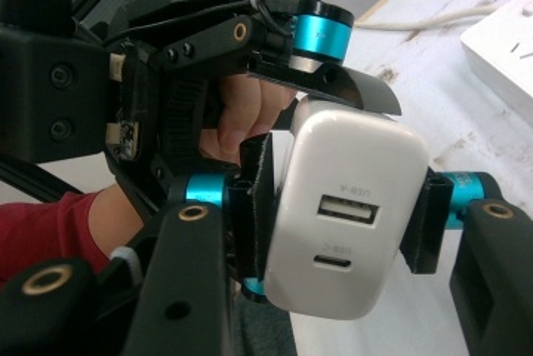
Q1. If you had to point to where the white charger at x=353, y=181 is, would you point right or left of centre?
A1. right

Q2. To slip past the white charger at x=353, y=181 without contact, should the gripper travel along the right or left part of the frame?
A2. left

